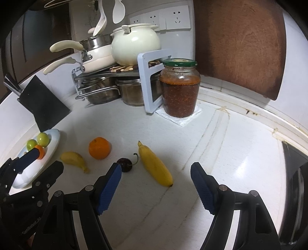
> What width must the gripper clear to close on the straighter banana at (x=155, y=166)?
A gripper closing on the straighter banana at (x=155, y=166) needs an opening of about 2.9 centimetres.
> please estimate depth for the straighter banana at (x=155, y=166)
The straighter banana at (x=155, y=166) lies at roughly 18.3 centimetres from the camera.
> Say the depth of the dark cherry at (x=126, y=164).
The range from the camera to the dark cherry at (x=126, y=164) is 19.7 centimetres.
